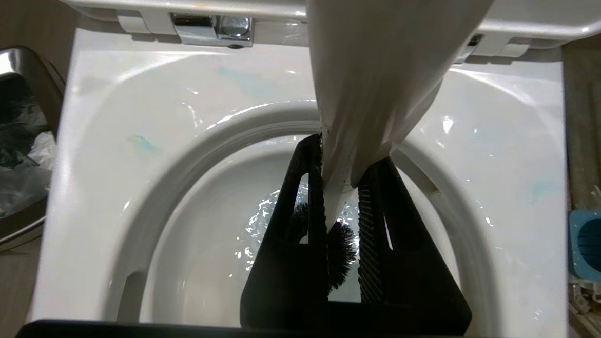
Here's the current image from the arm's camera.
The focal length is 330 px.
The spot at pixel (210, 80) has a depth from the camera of 25.9 cm.
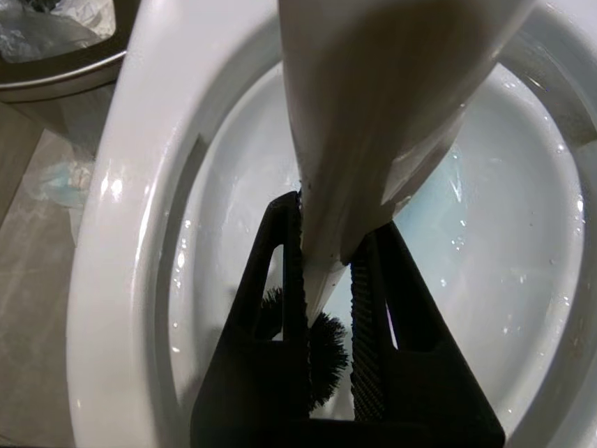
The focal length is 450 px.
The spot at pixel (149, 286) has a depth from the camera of 25.5 cm.
